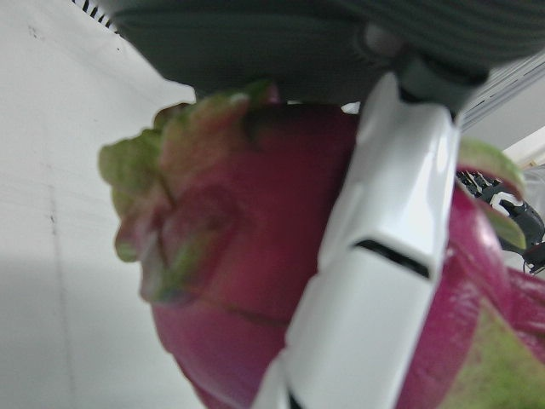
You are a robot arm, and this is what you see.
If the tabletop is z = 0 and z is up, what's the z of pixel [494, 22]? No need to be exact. ~298 millimeters
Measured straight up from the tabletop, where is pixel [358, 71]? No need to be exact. ~275 millimeters
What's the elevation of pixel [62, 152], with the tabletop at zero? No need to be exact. ~0 millimeters
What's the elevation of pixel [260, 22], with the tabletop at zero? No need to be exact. ~266 millimeters
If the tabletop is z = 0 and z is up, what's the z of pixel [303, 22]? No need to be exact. ~273 millimeters
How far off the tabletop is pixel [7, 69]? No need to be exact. ~0 millimeters
